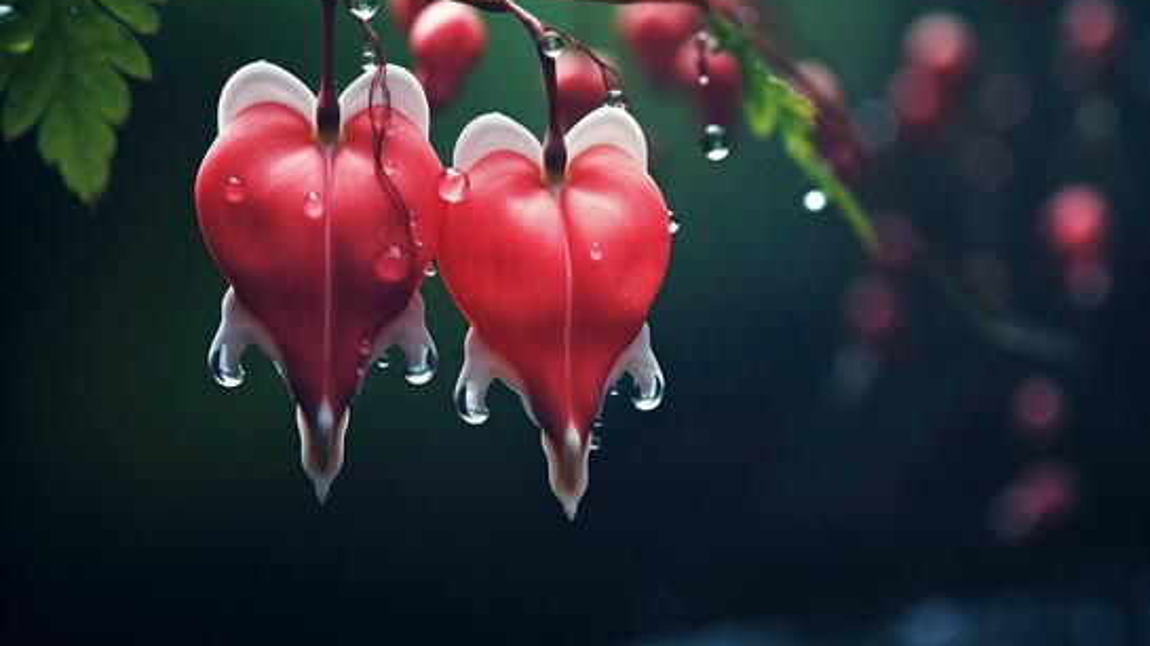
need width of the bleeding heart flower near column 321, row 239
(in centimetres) 1.5 centimetres
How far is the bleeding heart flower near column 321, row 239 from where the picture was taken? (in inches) 5.1 inches
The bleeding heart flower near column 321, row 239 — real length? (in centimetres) 2.7 centimetres
